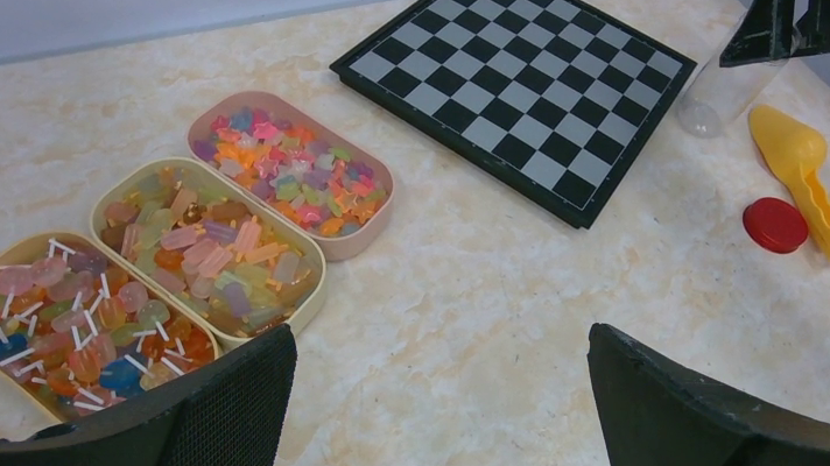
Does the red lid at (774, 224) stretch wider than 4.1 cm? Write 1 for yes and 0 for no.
1

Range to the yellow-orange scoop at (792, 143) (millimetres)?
I'd estimate 554 mm.

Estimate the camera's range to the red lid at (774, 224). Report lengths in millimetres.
It's roughly 521 mm from the lens.

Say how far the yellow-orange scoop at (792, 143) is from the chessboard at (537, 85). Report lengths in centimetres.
Approximately 29.0 cm.

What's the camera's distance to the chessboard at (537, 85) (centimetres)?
Approximately 55.8 cm.

